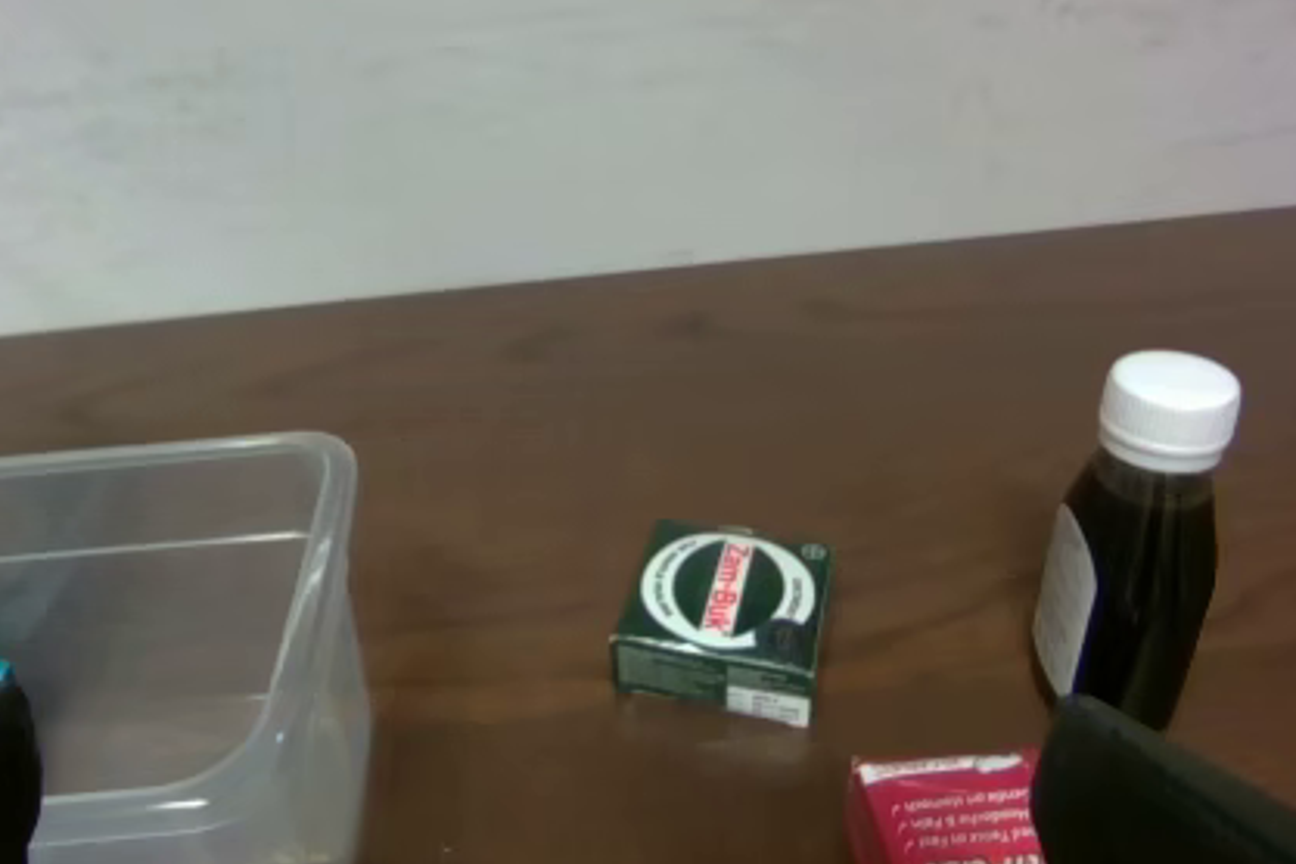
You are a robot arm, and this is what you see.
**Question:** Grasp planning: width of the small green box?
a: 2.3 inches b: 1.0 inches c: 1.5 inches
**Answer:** a

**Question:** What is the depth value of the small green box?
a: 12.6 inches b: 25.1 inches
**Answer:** a

